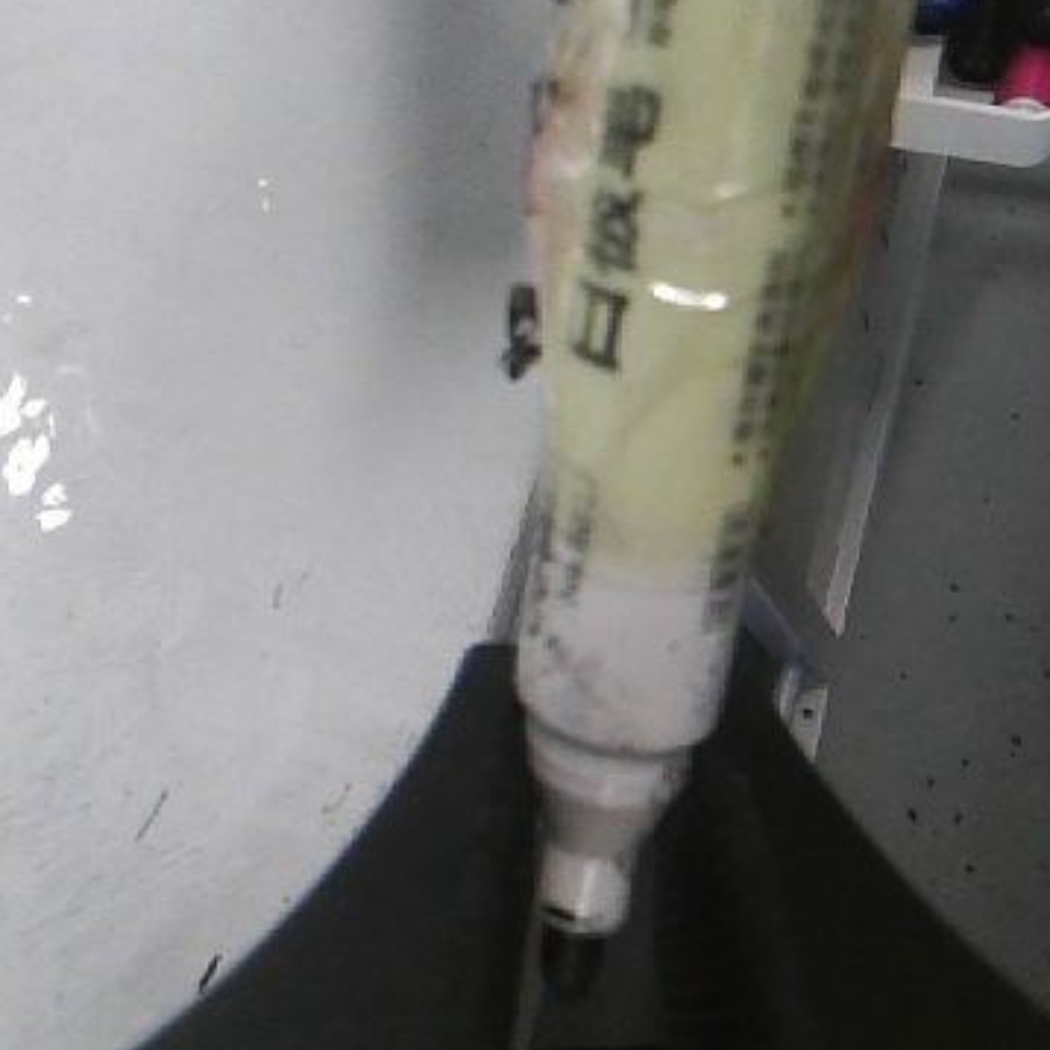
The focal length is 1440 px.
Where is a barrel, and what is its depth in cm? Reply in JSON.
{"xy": [711, 288], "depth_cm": 8.2}
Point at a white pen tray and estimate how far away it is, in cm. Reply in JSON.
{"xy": [957, 112], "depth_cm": 38.1}
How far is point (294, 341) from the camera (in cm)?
18.3
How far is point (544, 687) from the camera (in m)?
0.095
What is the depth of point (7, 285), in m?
0.165
